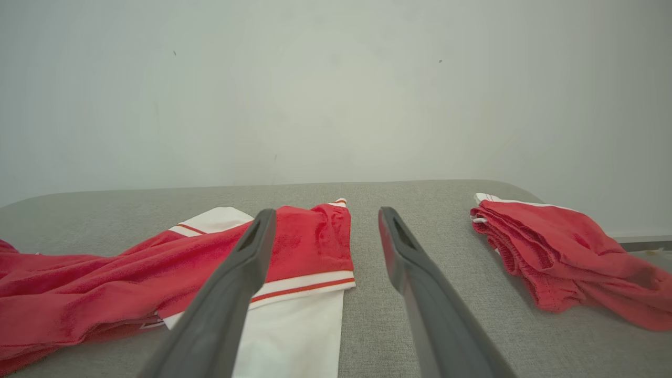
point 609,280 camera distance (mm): 206
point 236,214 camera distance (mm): 322
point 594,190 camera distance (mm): 679
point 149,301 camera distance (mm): 192
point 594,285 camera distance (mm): 214
